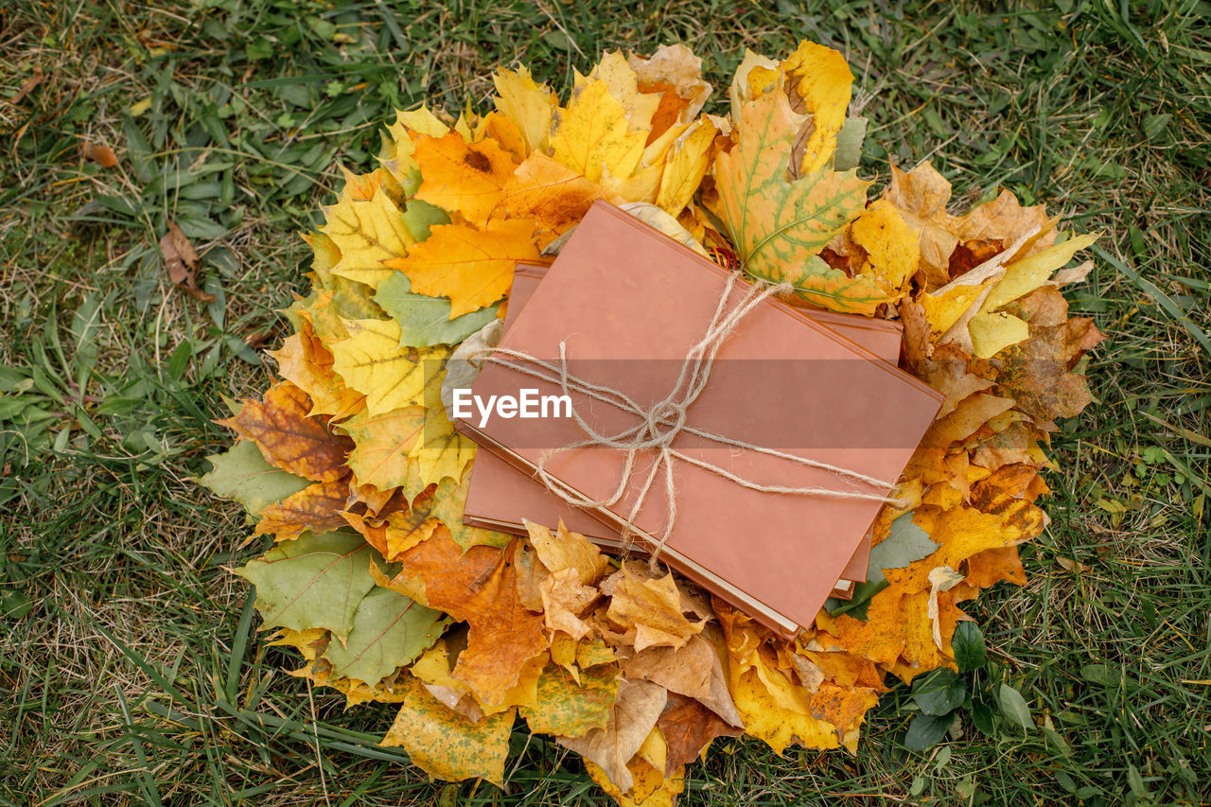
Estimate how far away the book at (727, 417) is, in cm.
87.0
